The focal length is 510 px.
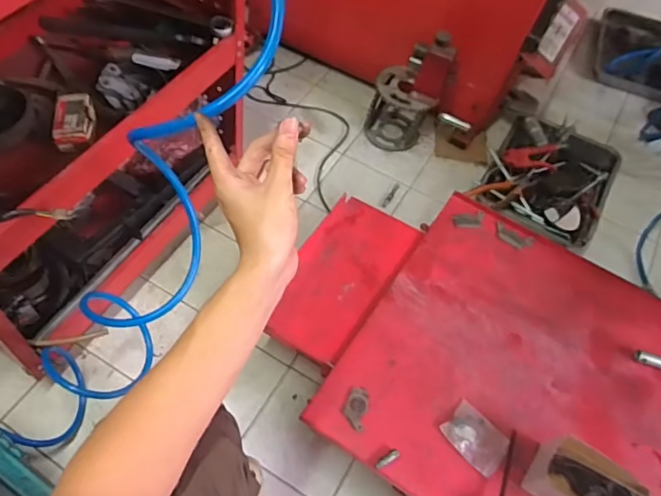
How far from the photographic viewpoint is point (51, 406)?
0.891m

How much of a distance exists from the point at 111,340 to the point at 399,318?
0.576 metres

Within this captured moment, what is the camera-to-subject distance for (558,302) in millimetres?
996

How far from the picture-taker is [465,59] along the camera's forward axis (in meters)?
1.333

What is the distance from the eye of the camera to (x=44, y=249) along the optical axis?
0.988 metres

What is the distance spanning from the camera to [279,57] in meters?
1.602

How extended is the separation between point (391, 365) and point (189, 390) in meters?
0.513

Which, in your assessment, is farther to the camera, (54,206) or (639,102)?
(639,102)

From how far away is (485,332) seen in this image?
946 millimetres

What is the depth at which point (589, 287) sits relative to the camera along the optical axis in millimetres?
1014

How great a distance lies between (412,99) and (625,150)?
0.646m

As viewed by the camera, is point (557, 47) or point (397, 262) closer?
point (397, 262)

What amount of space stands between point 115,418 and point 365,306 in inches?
23.60

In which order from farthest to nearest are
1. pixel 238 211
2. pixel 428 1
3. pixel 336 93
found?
1. pixel 336 93
2. pixel 428 1
3. pixel 238 211

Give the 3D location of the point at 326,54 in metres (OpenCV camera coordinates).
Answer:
(-0.018, -0.552, 1.548)

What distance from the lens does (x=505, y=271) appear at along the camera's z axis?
1.030 meters

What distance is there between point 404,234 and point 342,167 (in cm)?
37.4

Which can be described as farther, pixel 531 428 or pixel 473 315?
pixel 473 315

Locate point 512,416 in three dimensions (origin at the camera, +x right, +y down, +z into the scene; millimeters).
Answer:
(295, 277, 856)

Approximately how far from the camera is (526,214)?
1310 mm

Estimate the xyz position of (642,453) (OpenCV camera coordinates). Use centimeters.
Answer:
(48.9, 32.8, 84.4)

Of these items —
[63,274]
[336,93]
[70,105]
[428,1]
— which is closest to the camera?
[70,105]

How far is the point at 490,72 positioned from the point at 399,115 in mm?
267
